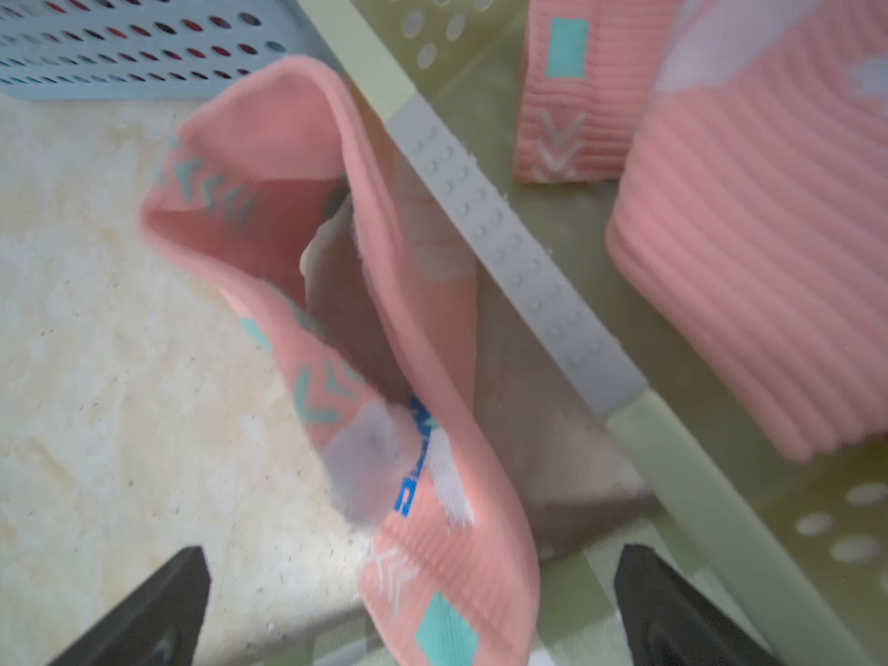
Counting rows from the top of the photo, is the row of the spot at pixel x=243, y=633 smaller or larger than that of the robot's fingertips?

Larger.

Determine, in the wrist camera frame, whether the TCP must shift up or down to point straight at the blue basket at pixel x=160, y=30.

Up.

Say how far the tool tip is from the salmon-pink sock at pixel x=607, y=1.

166 millimetres.

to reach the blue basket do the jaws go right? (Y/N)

N.

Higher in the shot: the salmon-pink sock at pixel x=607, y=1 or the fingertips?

The salmon-pink sock at pixel x=607, y=1.

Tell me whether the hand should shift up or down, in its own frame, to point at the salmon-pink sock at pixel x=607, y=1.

Up.

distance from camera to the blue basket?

175 millimetres.

